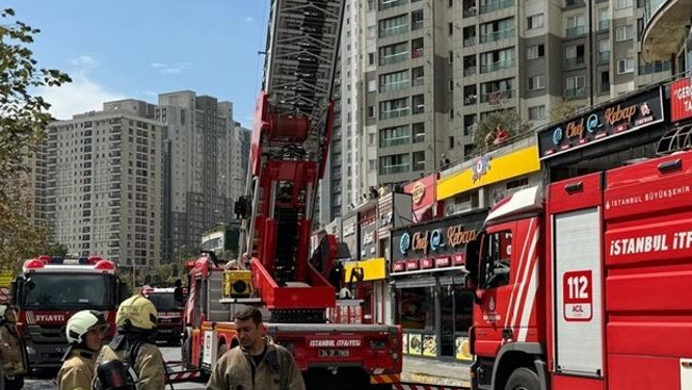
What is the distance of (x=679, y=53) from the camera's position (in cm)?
2757

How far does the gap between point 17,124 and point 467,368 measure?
587 inches

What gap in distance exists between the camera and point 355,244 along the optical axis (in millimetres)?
50310

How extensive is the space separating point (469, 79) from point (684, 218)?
65776 mm

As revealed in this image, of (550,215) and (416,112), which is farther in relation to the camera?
(416,112)

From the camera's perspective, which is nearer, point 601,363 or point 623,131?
point 601,363

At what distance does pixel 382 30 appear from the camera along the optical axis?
76500mm

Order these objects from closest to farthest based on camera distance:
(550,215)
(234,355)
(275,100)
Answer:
(234,355) → (550,215) → (275,100)

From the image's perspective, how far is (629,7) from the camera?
66.0 meters

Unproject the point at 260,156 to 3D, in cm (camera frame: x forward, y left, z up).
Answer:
(1442, 134, 61)

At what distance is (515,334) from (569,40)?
205 ft

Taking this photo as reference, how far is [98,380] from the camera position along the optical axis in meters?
5.22

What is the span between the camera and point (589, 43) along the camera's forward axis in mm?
67640

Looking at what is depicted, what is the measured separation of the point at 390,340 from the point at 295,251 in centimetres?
237

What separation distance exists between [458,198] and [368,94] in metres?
40.9

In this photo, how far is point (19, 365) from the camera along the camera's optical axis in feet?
35.1

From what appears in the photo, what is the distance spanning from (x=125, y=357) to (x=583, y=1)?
6777 cm

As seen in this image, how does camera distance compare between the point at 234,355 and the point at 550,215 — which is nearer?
the point at 234,355

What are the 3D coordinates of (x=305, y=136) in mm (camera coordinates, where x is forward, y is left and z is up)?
(14365, 619, 920)

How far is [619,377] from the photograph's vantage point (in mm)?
7874

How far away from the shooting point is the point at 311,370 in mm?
13058

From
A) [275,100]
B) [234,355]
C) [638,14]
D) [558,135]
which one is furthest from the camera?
[638,14]

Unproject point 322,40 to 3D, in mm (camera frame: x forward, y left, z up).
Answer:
(13727, 337, 2341)
